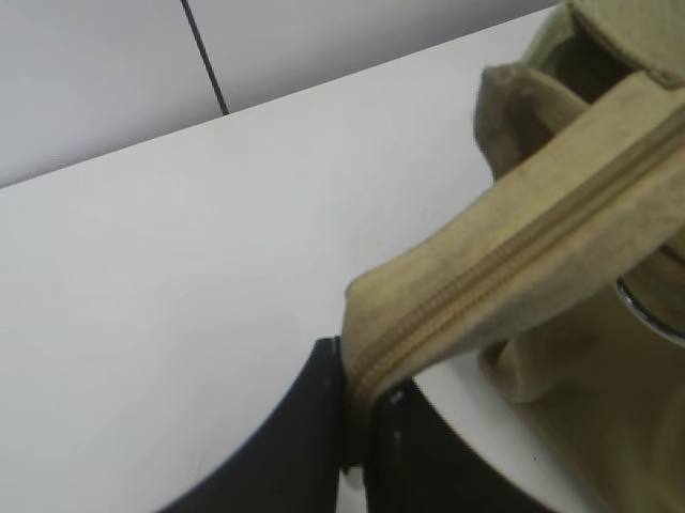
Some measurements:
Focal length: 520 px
Q1. Could you figure out which of point (x=493, y=143) and point (x=591, y=494) is farther away?
A1. point (x=591, y=494)

Q2. What's the spatial distance between point (x=493, y=143) and point (x=379, y=80)?
A2. 330mm

Q3. Is point (x=164, y=289) or is point (x=344, y=24) the farther one from the camera?
A3. point (x=344, y=24)

